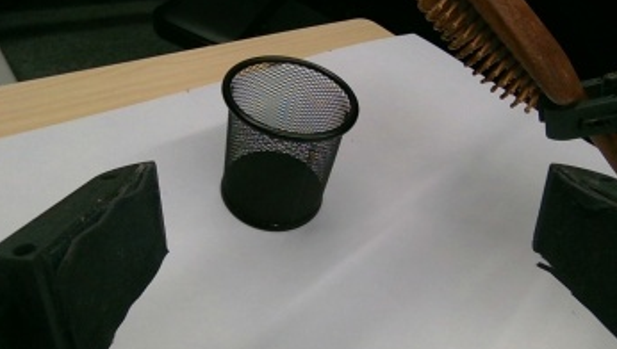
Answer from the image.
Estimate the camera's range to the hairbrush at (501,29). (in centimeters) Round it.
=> ~21 centimeters
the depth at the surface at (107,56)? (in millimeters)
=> ~1448 millimeters
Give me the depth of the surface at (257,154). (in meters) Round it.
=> ~0.25 meters
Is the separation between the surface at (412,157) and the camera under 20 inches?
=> yes
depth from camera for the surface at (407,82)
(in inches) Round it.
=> ~20 inches
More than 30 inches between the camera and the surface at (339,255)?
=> no
